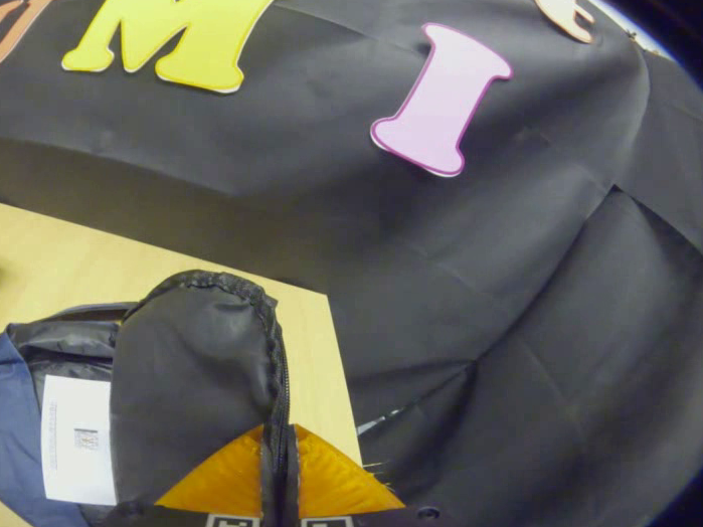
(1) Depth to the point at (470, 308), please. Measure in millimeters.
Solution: 729 millimeters
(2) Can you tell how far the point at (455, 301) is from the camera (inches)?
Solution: 28.4 inches
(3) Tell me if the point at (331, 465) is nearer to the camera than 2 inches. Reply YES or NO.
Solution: NO
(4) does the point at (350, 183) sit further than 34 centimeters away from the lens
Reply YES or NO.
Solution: YES
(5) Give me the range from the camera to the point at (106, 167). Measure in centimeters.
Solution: 45.4 centimeters
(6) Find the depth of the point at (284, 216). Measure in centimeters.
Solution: 58.2 centimeters
